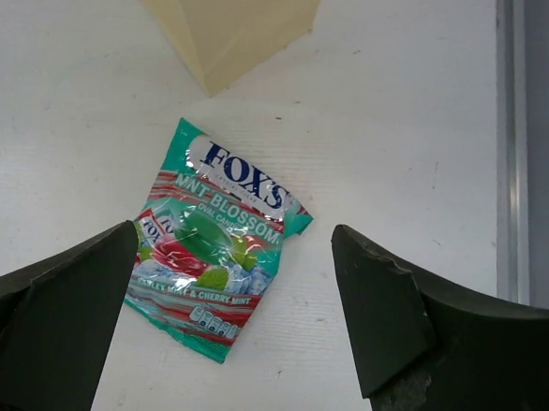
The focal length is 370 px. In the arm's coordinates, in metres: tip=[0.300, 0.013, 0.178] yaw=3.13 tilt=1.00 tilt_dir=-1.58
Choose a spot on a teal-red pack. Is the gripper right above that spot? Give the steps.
Teal-red pack: pixel (216, 238)
Spot straight below the gripper: (242, 233)
Offset right in the picture ≈ -0.020 m
Offset up in the picture ≈ -0.004 m
Picture right, in the arm's axes = (cos(yaw), sin(yaw)) = (cos(3.13), sin(3.13)) = (-1.000, 0.012)
Picture up, in the arm's axes = (-sin(yaw), cos(yaw)) = (-0.012, -1.000)
Move = offset right · picture right + offset up · picture up = -0.020 · (-1.000, 0.012) + (-0.004) · (-0.012, -1.000) = (0.020, 0.004) m
New position = tip + move = (0.300, 0.013) + (0.020, 0.004) = (0.320, 0.017) m
Distance to move = √(0.020² + 0.004²) = 0.02040 m
Lined up (within 0.02 m)? 0.02040 ≥ 0.02, so no
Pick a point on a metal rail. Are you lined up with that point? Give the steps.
Metal rail: pixel (521, 130)
Spot straight below the gripper: (242, 233)
Offset right in the picture ≈ 0.241 m
Offset up in the picture ≈ 0.090 m
Picture right, in the arm's axes = (cos(yaw), sin(yaw)) = (cos(3.13), sin(3.13)) = (-1.000, 0.012)
Picture up, in the arm's axes = (-sin(yaw), cos(yaw)) = (-0.012, -1.000)
Move = offset right · picture right + offset up · picture up = 0.241 · (-1.000, 0.012) + 0.090 · (-0.012, -1.000) = (-0.242, -0.087) m
New position = tip + move = (0.300, 0.013) + (-0.242, -0.087) = (0.058, -0.074) m
Distance to move = √((-0.242)² + (-0.087)²) = 0.257 m
Lined up (within 0.02 m)? 0.257 ≥ 0.02, so no
